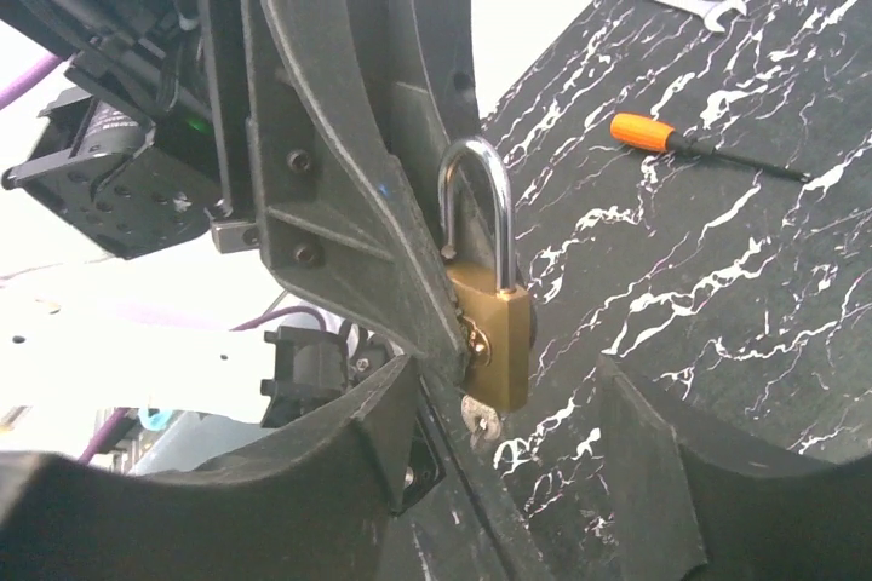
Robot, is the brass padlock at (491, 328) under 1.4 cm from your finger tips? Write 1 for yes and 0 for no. 0
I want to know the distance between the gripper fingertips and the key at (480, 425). 20 mm.
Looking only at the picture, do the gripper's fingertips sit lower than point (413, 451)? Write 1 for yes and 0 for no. 0.
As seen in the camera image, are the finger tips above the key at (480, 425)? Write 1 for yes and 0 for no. 1.
